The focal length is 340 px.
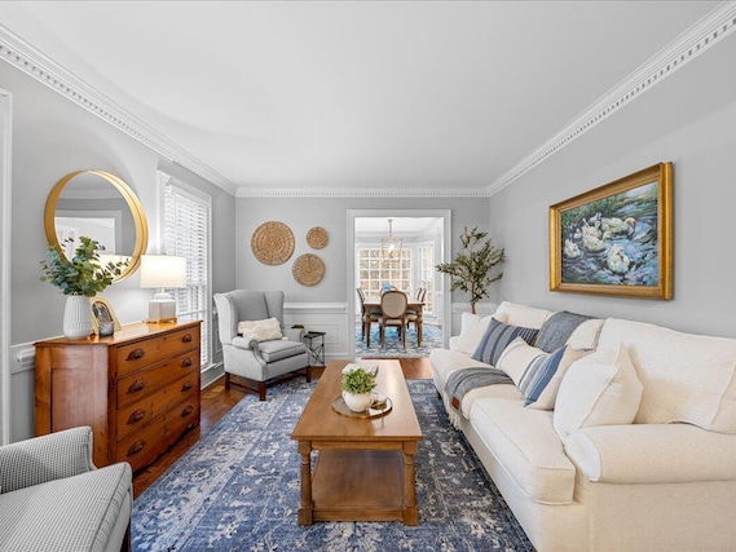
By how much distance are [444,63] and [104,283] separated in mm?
2516

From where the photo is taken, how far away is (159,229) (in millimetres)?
3159

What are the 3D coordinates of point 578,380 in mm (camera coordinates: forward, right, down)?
(1650, 1032, 513)

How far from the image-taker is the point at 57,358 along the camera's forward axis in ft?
6.42

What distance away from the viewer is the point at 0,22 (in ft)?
5.50

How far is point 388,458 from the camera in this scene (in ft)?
7.31

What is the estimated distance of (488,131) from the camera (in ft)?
9.86

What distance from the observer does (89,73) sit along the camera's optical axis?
2096mm

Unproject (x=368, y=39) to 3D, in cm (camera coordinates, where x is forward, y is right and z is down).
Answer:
(179, 0, -127)

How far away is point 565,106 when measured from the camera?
258 centimetres

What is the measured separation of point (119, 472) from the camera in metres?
1.34

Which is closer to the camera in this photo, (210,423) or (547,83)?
(547,83)

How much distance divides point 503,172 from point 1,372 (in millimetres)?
4746

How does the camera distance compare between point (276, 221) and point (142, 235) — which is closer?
point (142, 235)

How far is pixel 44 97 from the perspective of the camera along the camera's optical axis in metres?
2.04

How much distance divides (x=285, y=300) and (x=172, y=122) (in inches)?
108

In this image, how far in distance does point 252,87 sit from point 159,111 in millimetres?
912

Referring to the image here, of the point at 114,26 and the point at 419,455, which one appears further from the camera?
the point at 419,455

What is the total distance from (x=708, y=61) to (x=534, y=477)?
232cm

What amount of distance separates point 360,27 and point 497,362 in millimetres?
2530

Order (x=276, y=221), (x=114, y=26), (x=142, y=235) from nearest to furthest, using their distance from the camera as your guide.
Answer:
(x=114, y=26), (x=142, y=235), (x=276, y=221)

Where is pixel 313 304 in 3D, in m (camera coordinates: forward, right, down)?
(4.92, -0.80, 0.42)

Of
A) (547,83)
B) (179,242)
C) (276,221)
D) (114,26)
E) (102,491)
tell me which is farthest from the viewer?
(276,221)
